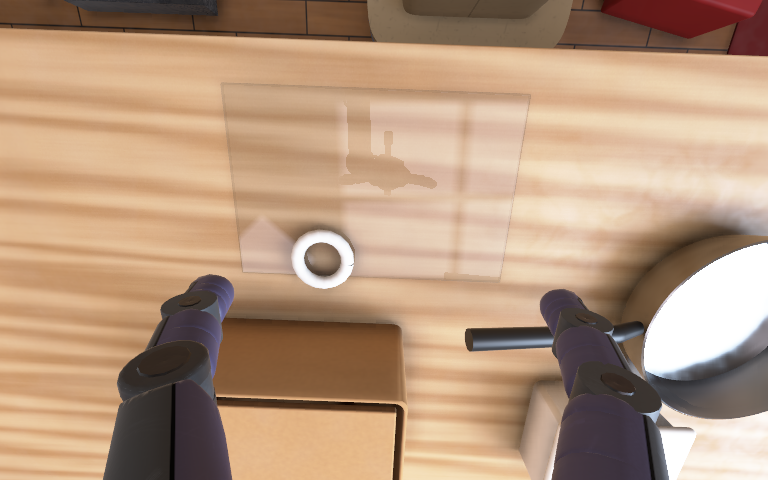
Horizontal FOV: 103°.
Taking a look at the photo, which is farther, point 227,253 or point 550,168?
point 227,253

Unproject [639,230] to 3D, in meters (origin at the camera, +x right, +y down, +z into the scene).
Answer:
(0.281, -0.010, 0.336)

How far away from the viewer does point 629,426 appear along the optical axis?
0.214 feet

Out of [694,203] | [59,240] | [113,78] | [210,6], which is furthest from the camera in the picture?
[210,6]

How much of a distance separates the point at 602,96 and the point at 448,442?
46.5 centimetres

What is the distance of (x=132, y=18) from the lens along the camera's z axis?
939 mm

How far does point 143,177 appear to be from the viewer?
0.326 metres

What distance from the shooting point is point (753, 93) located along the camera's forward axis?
0.293 meters

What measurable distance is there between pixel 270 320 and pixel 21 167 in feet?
1.005

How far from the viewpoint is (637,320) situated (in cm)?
33.5

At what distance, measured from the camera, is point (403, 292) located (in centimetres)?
36.3

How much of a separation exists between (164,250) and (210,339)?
0.325 metres

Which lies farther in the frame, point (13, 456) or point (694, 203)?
point (13, 456)

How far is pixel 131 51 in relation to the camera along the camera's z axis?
0.950 ft

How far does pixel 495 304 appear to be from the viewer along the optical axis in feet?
1.201

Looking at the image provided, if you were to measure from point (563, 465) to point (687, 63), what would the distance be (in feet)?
1.300

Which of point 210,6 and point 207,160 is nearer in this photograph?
point 207,160

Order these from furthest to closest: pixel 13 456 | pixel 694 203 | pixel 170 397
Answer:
1. pixel 13 456
2. pixel 694 203
3. pixel 170 397

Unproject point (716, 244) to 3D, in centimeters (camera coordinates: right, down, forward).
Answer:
(34.0, 0.5, 31.2)

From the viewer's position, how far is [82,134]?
0.313m

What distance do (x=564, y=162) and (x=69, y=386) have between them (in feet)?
2.227

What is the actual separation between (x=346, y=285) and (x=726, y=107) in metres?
0.425

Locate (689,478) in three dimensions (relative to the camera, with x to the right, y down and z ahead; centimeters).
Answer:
(45.0, 35.1, 44.9)
